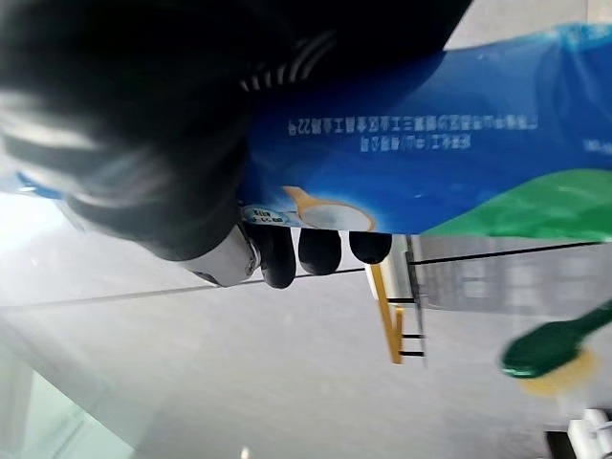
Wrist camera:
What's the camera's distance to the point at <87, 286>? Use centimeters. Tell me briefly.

Looks like 84.3 centimeters.

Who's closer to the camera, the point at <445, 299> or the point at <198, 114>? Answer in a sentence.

The nearer one is the point at <198, 114>.

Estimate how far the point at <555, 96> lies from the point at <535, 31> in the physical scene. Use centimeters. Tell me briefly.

Close to 37.0 centimeters.

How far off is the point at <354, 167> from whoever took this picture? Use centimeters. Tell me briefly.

Maybe 8.0 centimeters.

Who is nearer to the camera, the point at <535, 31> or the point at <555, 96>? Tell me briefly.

Closer: the point at <555, 96>

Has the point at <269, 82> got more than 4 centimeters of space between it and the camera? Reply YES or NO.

YES.

